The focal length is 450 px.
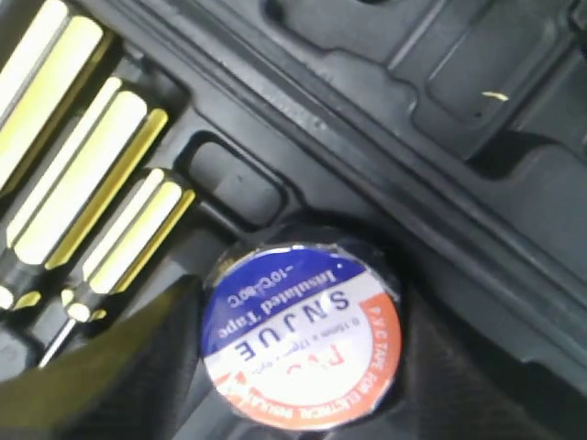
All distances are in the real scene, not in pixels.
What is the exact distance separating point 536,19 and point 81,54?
13.4 cm

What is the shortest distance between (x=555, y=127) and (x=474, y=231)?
4.6 centimetres

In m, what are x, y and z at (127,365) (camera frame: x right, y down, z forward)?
(-0.027, 0.026, 0.073)

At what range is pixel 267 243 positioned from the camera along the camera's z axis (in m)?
0.110

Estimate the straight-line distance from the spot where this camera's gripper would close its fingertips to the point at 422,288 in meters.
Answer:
0.035

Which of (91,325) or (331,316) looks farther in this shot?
(91,325)

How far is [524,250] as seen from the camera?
0.119 meters

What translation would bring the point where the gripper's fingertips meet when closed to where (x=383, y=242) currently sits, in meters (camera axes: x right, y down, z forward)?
(0.023, -0.023, 0.003)

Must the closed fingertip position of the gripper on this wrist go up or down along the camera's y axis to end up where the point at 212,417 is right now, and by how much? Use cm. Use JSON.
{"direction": "down", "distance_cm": 3.4}

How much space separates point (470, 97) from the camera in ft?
0.458

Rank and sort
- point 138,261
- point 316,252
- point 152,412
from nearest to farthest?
point 152,412 → point 316,252 → point 138,261

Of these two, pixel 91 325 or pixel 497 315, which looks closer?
pixel 497 315

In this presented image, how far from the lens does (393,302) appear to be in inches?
4.28

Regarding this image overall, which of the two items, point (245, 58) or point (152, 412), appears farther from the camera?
point (245, 58)

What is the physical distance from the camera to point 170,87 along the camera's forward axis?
0.471ft

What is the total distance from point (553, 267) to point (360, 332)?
0.054 meters

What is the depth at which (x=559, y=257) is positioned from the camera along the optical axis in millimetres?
118

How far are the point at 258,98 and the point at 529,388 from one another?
0.088 metres

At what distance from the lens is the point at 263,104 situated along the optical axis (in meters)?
0.121

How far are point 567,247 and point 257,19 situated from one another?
0.101 meters

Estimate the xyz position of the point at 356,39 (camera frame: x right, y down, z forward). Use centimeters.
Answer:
(2.0, -5.1, 14.1)

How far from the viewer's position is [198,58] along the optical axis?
0.122 meters

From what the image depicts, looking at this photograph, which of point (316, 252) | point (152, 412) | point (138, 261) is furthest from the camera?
point (138, 261)

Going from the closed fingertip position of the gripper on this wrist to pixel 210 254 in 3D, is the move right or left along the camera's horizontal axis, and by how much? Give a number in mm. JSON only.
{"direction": "left", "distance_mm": 27}

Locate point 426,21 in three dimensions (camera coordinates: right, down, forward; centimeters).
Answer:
(4.1, -5.5, 13.9)

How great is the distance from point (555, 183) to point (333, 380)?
0.076m

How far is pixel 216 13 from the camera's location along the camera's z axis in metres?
0.121
